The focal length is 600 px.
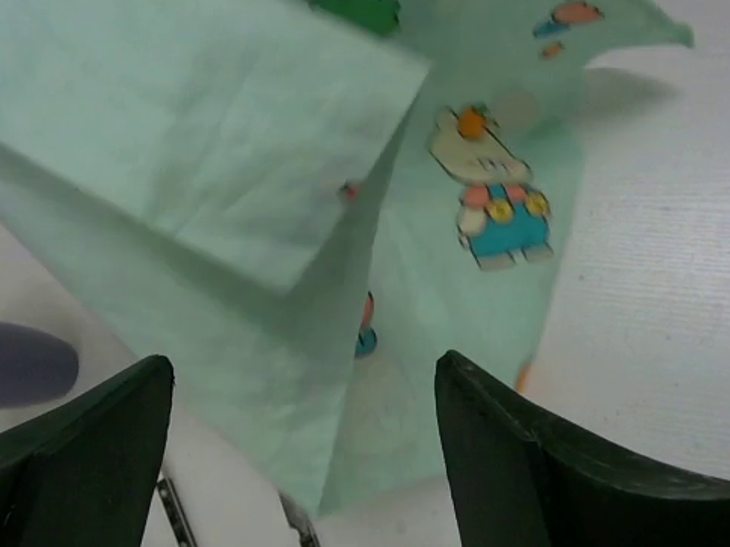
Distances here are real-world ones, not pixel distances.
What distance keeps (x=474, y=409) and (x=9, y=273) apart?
2.227 feet

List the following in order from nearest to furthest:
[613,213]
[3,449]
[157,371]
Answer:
1. [3,449]
2. [157,371]
3. [613,213]

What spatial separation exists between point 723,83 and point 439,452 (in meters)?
0.301

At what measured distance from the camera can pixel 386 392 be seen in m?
0.434

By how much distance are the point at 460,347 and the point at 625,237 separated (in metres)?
0.129

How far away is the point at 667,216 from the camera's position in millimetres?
390

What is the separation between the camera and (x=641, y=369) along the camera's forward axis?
377mm

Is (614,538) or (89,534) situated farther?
(89,534)

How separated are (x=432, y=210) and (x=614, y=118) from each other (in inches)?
5.39

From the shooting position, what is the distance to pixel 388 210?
46.7 centimetres

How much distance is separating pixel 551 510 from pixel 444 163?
1.293ft

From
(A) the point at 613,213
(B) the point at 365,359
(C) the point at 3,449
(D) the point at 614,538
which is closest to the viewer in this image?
(D) the point at 614,538

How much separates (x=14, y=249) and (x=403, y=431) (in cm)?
50.2

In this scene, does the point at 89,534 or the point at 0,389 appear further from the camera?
the point at 0,389

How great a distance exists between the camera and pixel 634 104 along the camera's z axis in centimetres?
41.3

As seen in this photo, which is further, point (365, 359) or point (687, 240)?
point (365, 359)

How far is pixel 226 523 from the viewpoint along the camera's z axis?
18.44 inches

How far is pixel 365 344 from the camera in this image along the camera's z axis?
1.471ft

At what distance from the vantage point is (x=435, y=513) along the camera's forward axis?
40.7 cm

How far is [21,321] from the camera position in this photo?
2.030 feet

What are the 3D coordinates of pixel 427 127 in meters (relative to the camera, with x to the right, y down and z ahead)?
(0.045, -0.108, 0.447)

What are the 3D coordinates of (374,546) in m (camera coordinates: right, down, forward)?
(0.007, 0.194, 0.419)

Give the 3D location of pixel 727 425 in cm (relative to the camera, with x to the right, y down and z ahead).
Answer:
(20.9, 8.8, 35.4)
